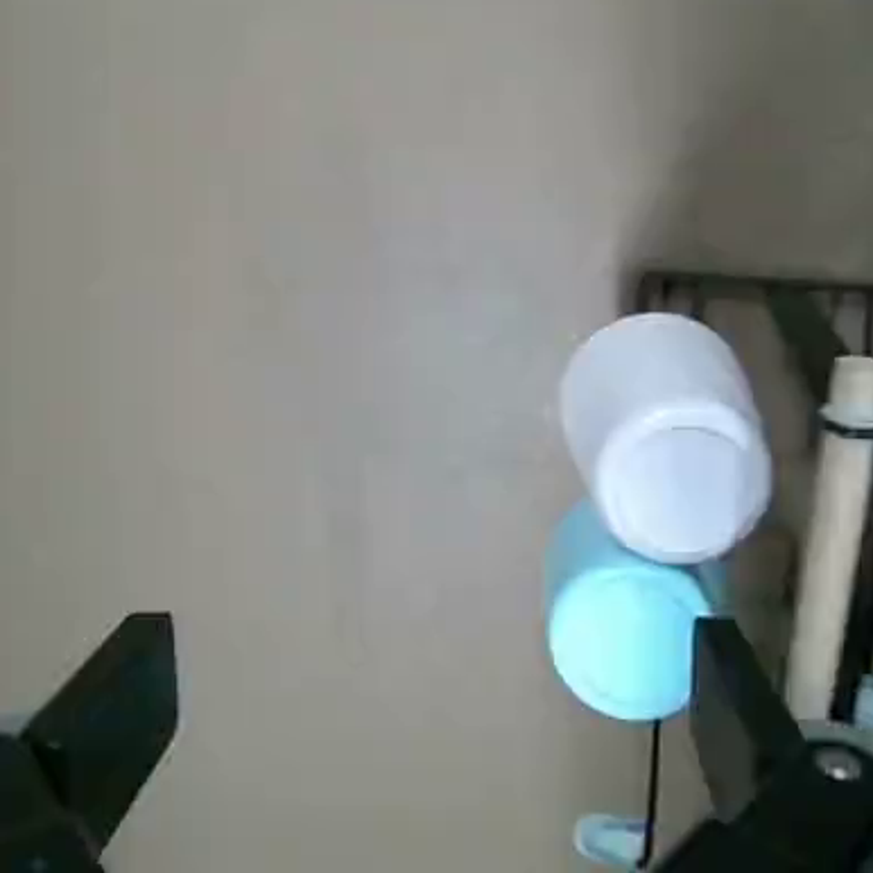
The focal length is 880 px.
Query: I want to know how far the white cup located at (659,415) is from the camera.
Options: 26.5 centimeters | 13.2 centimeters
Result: 26.5 centimeters
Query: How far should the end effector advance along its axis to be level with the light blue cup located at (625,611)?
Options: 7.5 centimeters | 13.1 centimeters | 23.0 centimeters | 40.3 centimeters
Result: 13.1 centimeters
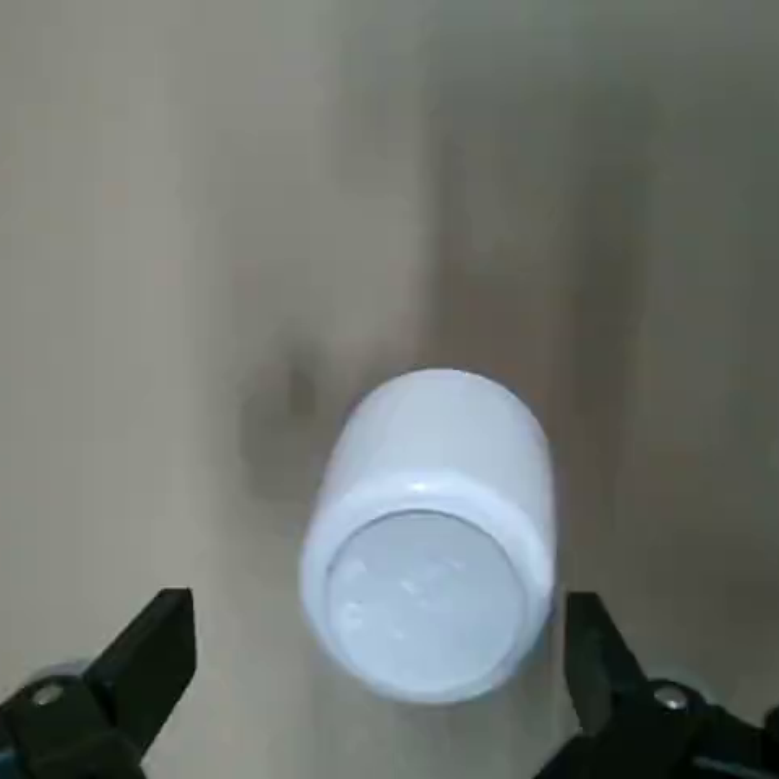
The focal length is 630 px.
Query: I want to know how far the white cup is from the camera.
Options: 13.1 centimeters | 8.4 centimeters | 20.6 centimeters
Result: 13.1 centimeters
